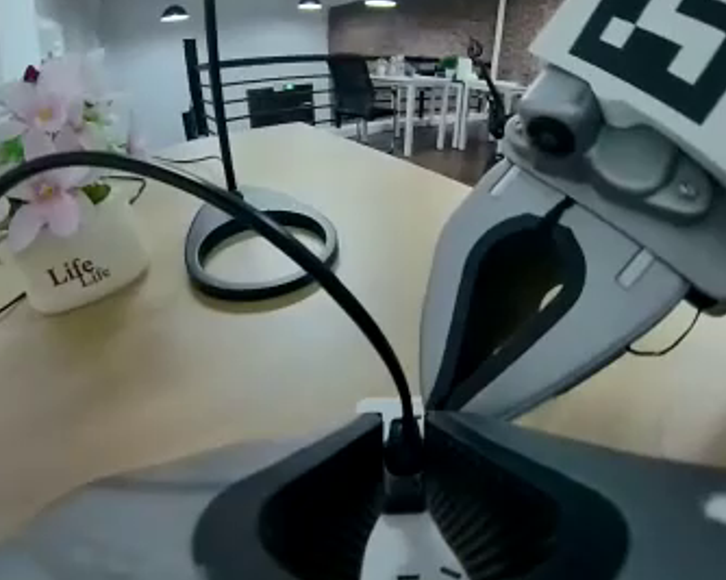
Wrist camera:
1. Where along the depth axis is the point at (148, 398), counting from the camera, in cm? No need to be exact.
Roughly 18cm from the viewpoint.
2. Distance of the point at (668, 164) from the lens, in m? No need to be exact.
The depth is 0.09m.
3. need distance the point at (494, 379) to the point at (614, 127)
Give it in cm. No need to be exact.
Around 11cm, point to point.
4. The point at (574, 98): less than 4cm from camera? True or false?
false
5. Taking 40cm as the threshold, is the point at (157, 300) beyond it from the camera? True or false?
false
